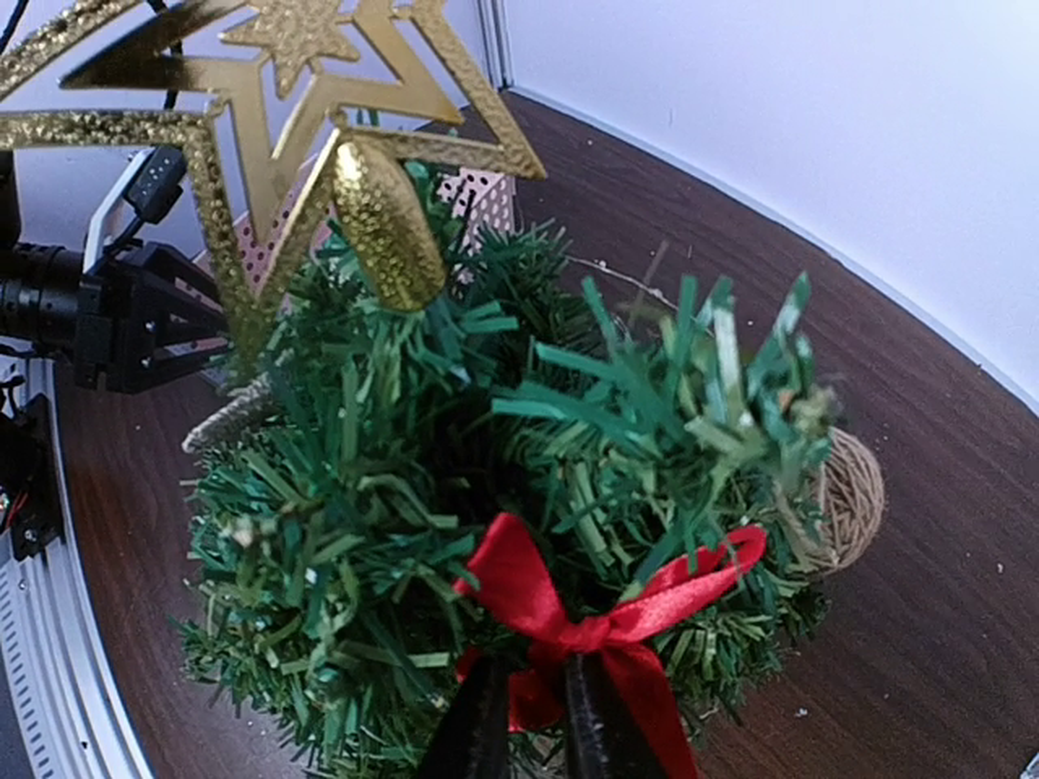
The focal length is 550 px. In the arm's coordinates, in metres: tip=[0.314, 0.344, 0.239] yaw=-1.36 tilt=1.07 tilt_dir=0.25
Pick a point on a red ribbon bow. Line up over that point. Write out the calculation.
Red ribbon bow: at (517, 593)
Spot straight below the gripper: (536, 681)
Offset right in the picture: about -0.001 m
Offset up in the picture: about 0.010 m
Picture right, in the arm's axes = (cos(yaw), sin(yaw)) = (cos(-1.36), sin(-1.36)) = (0.209, -0.978)
Picture up, in the arm's axes = (-sin(yaw), cos(yaw)) = (0.978, 0.209)
Move = offset right * picture right + offset up * picture up = -0.001 * (0.209, -0.978) + 0.010 * (0.978, 0.209) = (0.010, 0.003) m
New position = tip + move = (0.314, 0.344) + (0.010, 0.003) = (0.324, 0.347) m
Distance to move = sqrt(0.010^2 + 0.003^2) = 0.010 m
Lined up already (within 0.02 m)? 0.010 < 0.02, so yes
